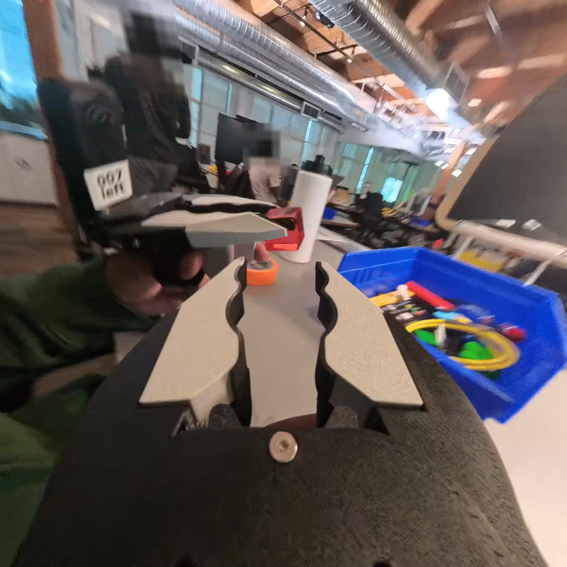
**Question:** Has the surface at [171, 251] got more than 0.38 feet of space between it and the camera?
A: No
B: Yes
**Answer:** B

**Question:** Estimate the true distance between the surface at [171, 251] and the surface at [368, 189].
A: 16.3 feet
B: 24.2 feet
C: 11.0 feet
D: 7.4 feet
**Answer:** A

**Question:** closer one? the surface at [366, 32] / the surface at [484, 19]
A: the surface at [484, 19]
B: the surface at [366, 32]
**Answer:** B

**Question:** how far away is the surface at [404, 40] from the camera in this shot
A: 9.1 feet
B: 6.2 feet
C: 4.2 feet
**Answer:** A

